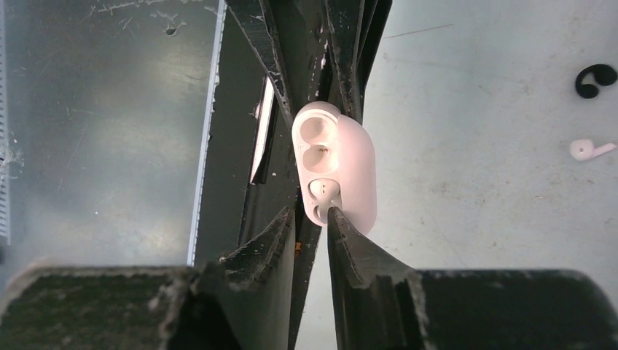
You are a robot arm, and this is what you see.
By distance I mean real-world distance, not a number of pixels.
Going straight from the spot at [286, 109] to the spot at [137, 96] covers 31.6 cm.
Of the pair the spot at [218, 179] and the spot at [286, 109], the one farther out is the spot at [218, 179].
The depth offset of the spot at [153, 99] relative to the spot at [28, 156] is -8.1 cm.
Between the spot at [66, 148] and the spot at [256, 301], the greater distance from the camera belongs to the spot at [66, 148].
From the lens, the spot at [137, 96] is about 38.5 cm away.
